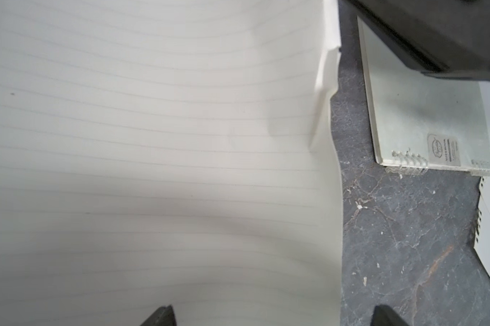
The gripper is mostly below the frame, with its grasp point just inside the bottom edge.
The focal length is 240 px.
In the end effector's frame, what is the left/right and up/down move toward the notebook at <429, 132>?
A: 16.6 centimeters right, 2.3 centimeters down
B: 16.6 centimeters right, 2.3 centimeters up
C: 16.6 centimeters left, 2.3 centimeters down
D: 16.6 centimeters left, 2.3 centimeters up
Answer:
B
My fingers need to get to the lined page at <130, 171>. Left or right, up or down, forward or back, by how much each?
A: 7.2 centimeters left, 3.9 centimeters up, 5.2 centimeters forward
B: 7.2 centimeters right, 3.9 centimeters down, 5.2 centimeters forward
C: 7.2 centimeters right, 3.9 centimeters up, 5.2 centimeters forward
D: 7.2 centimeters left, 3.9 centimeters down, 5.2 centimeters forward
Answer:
A
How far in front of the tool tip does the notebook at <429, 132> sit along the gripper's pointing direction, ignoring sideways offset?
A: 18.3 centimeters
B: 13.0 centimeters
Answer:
A
